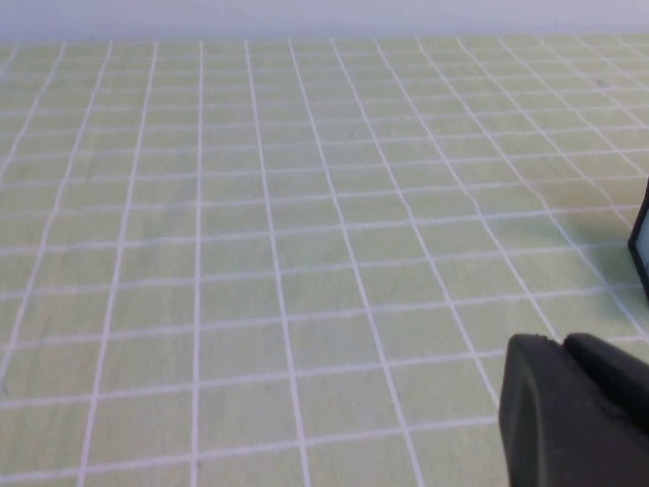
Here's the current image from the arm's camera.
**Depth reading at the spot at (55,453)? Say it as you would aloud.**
two hundred seventy-three millimetres

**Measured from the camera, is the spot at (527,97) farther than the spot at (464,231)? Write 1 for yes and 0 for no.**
1

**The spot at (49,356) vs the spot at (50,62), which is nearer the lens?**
the spot at (49,356)

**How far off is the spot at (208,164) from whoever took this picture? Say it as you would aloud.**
four hundred sixty-nine millimetres

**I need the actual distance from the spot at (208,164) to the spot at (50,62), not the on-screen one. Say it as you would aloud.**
two hundred sixty-six millimetres

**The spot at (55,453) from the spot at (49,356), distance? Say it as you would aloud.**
fifty-nine millimetres

